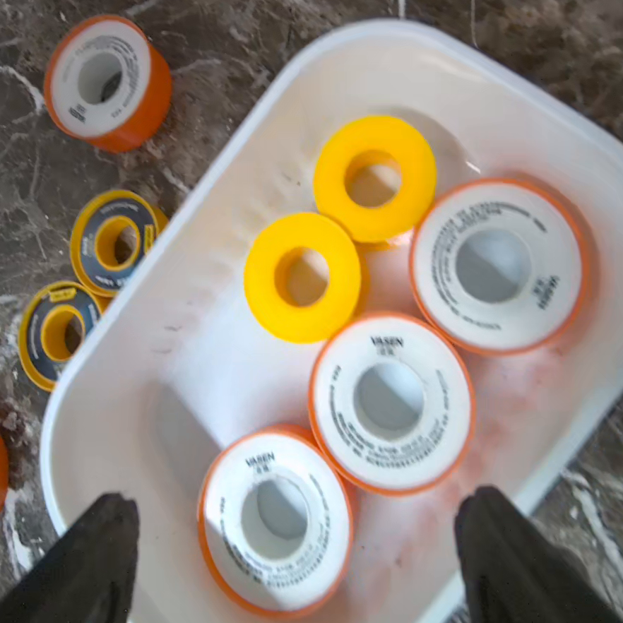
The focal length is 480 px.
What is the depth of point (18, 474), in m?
0.279
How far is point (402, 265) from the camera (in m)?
0.238
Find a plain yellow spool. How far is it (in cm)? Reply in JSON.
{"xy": [301, 324], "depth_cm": 22.2}
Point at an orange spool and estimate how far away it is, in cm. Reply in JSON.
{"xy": [109, 77], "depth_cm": 29.5}
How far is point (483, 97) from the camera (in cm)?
19.1
